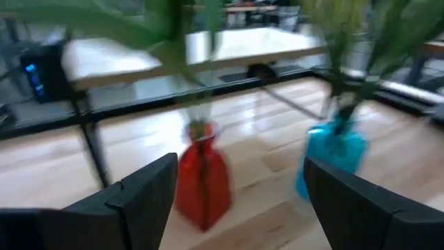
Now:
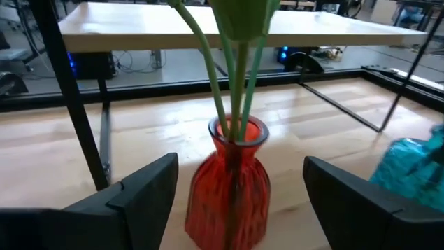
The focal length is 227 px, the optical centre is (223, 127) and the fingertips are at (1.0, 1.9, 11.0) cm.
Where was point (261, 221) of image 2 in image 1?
[227, 192]
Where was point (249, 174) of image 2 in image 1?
[211, 160]
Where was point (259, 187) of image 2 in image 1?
[219, 168]
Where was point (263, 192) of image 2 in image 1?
[224, 172]
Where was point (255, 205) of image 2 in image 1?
[220, 180]
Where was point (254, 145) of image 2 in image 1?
[210, 138]
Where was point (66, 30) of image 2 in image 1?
[72, 76]
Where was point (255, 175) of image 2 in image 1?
[215, 160]
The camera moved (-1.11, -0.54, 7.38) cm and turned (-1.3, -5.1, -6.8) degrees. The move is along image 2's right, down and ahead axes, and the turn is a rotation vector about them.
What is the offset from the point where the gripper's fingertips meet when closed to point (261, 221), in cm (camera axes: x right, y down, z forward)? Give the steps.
Same point in image 1: (227, 192)
Lens distortion: small
With the camera's turn undone = (227, 192) rotated by (1.3, 5.1, 6.8) degrees = (240, 188)
Disparity in y = 188 - 221 = -33 px
Pixels from centre = 188 - 127 = 61 px
Depth = (focal length * move down - pixels from centre * move ahead) / disparity = (227 * (-0.54) - 61 * 7.38) / (-33) = (-122.58 - 450.18) / (-33) = -572.76 / (-33) = 17.4 cm
Right of the camera = (x - centre x) * depth / focal length = (261 - 223) * 17.4 / 227 = 2.9 cm
Down from the camera = (y - centre y) * depth / focal length = (221 - 127) * 17.4 / 227 = 7.2 cm
Offset = (right, down, depth) - fingertips = (2.9, 7.2, 17.4) - (1.0, 1.9, 11.0) = (1.9, 5.3, 6.4) cm
If I closed now, would that point be between the fingertips? no
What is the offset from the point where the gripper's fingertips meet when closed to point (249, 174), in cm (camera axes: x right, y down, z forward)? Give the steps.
Same point in image 1: (211, 160)
Lens distortion: small, but the shift is too small to rely on once the turn is undone
Estimated depth: about 14.9 cm
Right of the camera = (x - centre x) * depth / focal length = (249 - 223) * 14.9 / 227 = 1.7 cm
Down from the camera = (y - centre y) * depth / focal length = (174 - 127) * 14.9 / 227 = 3.1 cm
Offset = (right, down, depth) - fingertips = (1.7, 3.1, 14.9) - (1.0, 1.9, 11.0) = (0.7, 1.2, 3.9) cm
If I closed now, would that point be between the fingertips? no
